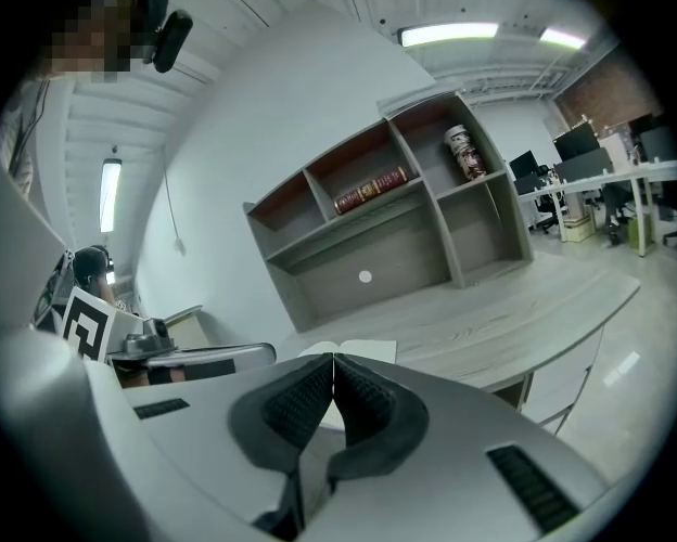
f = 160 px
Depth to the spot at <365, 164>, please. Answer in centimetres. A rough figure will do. ~75 centimetres.
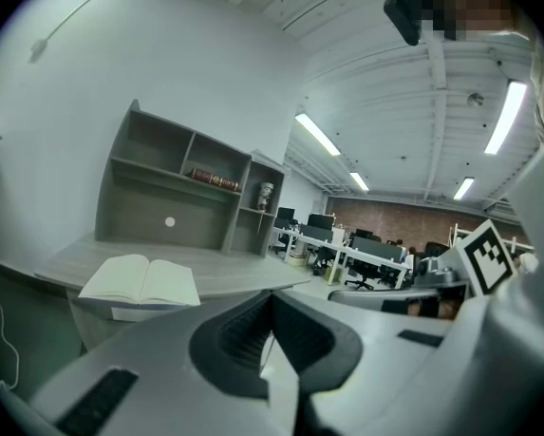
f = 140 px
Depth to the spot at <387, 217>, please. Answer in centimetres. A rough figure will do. ~363 centimetres.
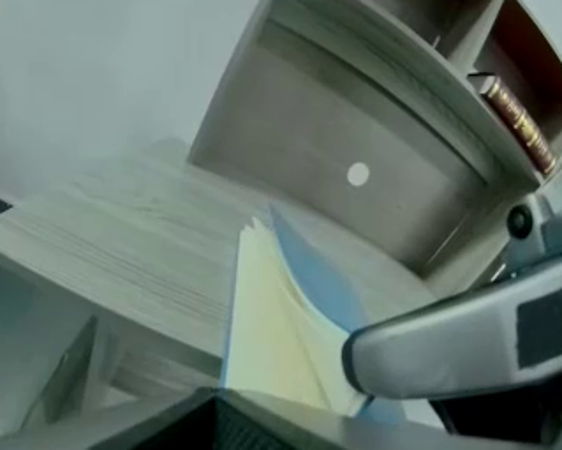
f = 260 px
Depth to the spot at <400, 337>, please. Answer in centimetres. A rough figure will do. ~7 centimetres.
